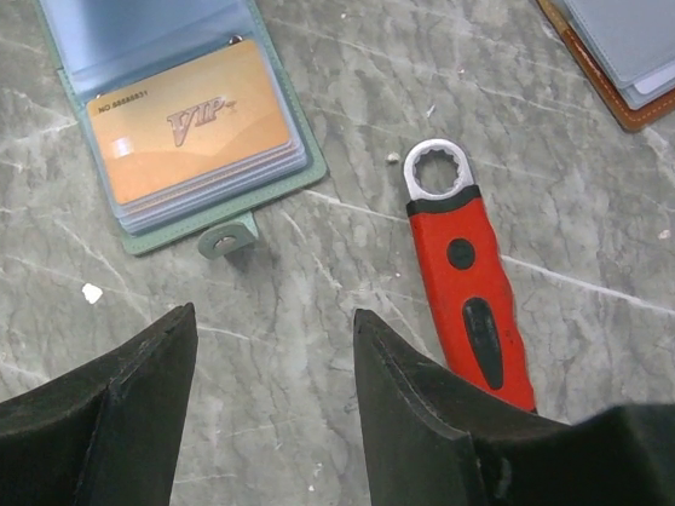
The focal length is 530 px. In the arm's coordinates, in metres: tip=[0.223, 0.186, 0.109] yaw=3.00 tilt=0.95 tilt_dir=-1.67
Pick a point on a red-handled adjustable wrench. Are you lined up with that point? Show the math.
Red-handled adjustable wrench: pixel (468, 289)
Going straight down, the gripper lands at: (292, 312)
Gap right in the image ≈ 0.078 m
Gap up in the image ≈ 0.010 m
Image right, in the arm's axes = (cos(yaw), sin(yaw)) = (cos(3.00), sin(3.00)) = (-0.990, 0.141)
Image up, in the arm's axes = (-sin(yaw), cos(yaw)) = (-0.141, -0.990)
Move = gap right · image right + gap up · image up = 0.078 · (-0.990, 0.141) + 0.010 · (-0.141, -0.990) = (-0.079, 0.001) m
New position = tip + move = (0.223, 0.186) + (-0.079, 0.001) = (0.144, 0.187) m
Distance to move = √((-0.079)² + 0.001²) = 0.079 m
Lined up (within 0.02 m)? 0.079 ≥ 0.02, so no
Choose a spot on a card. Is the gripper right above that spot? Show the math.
Card: pixel (190, 120)
Going straight down, the gripper lands at: (292, 312)
Gap right in the image ≈ -0.047 m
Gap up in the image ≈ 0.089 m
Image right, in the arm's axes = (cos(yaw), sin(yaw)) = (cos(3.00), sin(3.00)) = (-0.990, 0.141)
Image up, in the arm's axes = (-sin(yaw), cos(yaw)) = (-0.141, -0.990)
Move = gap right · image right + gap up · image up = -0.047 · (-0.990, 0.141) + 0.089 · (-0.141, -0.990) = (0.034, -0.095) m
New position = tip + move = (0.223, 0.186) + (0.034, -0.095) = (0.257, 0.091) m
Distance to move = √(0.034² + (-0.095)²) = 0.101 m
Lined up (within 0.02 m)? 0.101 ≥ 0.02, so no
